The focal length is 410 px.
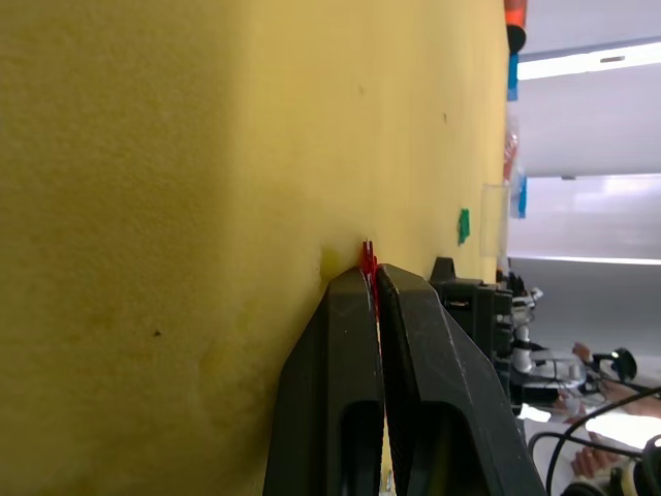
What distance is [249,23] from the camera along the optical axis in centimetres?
6.5

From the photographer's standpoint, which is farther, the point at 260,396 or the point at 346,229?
the point at 346,229

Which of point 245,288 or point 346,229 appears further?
point 346,229

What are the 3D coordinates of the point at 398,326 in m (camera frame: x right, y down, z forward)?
(0.013, 0.014, 0.072)

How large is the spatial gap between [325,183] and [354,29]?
0.040 metres

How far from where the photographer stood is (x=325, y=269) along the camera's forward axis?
8.9 centimetres

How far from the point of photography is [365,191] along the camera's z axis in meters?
0.108

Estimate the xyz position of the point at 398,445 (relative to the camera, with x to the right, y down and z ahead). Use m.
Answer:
(0.012, 0.035, 0.069)

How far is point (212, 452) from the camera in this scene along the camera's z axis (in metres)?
0.063

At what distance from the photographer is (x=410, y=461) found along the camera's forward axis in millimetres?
63

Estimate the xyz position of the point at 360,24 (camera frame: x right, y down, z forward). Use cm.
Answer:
(0.8, -5.5, 10.1)

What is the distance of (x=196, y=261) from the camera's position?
5.9cm

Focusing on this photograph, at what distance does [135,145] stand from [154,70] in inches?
0.40

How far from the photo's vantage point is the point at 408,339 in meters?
0.067

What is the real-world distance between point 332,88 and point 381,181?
3.6 cm

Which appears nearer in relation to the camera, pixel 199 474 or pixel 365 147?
pixel 199 474

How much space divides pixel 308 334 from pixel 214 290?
23 millimetres

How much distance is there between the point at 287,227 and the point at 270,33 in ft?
0.112

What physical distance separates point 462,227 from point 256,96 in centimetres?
20.6

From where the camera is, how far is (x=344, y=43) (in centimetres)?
9.3

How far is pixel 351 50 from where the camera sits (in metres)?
0.097
